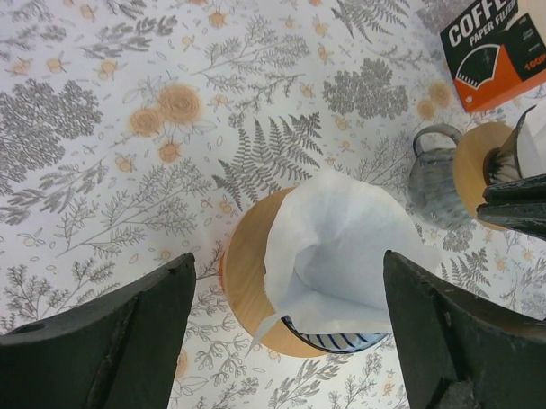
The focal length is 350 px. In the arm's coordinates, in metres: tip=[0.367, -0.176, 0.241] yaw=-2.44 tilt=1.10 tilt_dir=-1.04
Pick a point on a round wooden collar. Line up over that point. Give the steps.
Round wooden collar: at (488, 137)
Where the gripper would land: (273, 266)
Offset right in the picture ≈ 0.267 m
Offset up in the picture ≈ 0.150 m
Picture right, in the arm's axes = (cos(yaw), sin(yaw)) = (cos(-2.44), sin(-2.44)) = (-0.764, -0.645)
Picture up, in the arm's axes = (-sin(yaw), cos(yaw)) = (0.645, -0.764)
Move = offset right × picture right + offset up × picture up = 0.267 × (-0.764, -0.645) + 0.150 × (0.645, -0.764) = (-0.107, -0.287) m
Goal = tip + move = (0.367, -0.176) + (-0.107, -0.287) = (0.260, -0.463) m
Length of the move = √((-0.107)² + (-0.287)²) = 0.306 m
Lined up already (within 0.02 m)? 0.306 ≥ 0.02, so no
